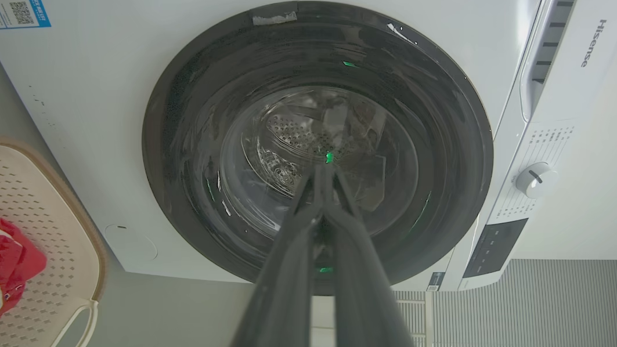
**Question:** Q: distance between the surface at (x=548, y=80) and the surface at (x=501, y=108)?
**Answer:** They're about 2.7 in apart.

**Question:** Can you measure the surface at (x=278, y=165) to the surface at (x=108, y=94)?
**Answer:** Looks like 10.6 in.

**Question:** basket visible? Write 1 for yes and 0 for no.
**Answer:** 1

